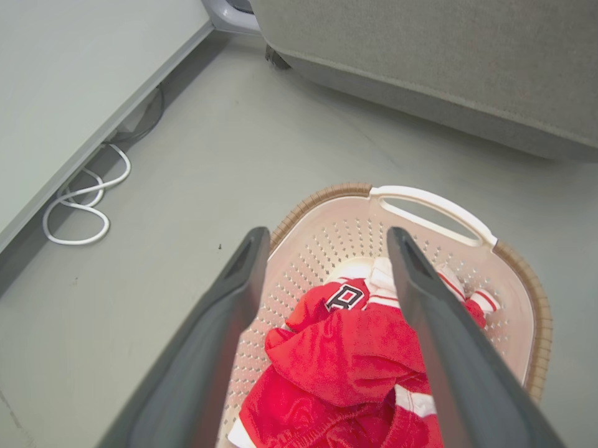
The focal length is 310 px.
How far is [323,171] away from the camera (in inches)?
19.75

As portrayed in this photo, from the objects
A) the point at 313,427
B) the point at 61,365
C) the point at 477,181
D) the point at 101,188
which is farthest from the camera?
the point at 101,188

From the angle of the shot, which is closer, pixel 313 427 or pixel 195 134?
pixel 313 427

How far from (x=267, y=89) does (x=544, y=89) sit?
1.615 feet

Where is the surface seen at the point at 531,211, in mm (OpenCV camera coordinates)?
(316, -17, 376)

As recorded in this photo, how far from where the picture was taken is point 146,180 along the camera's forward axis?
0.60 metres

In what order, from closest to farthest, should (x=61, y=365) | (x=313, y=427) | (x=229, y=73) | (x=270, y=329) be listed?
(x=313, y=427) → (x=270, y=329) → (x=61, y=365) → (x=229, y=73)

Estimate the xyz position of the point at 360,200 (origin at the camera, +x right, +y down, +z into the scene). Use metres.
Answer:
(0.061, -0.023, 0.292)

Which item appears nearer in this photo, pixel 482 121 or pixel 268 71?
pixel 482 121

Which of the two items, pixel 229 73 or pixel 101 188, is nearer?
pixel 101 188

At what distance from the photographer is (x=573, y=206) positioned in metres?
0.36

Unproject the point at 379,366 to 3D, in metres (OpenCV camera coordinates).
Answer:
(0.071, 0.127, 0.267)

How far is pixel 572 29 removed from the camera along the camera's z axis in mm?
209

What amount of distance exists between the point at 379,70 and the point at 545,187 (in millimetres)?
284

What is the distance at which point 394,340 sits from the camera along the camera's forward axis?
273mm

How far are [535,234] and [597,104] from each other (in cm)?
18.1

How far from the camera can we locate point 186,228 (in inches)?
20.67

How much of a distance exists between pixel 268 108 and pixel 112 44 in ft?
0.89

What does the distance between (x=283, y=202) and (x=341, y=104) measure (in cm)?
22.1

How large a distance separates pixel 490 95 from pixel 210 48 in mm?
657

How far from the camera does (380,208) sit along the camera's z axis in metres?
0.29

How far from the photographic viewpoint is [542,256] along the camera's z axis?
1.147 ft

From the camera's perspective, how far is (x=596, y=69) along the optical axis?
217 millimetres
